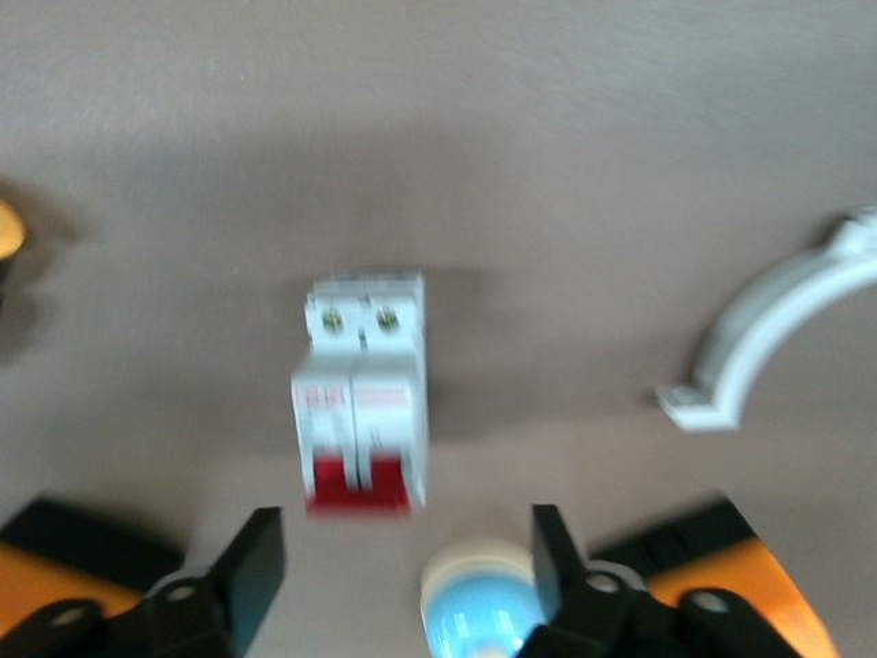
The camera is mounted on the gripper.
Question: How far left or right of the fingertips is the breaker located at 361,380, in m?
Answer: 0.013 m to the left or so.

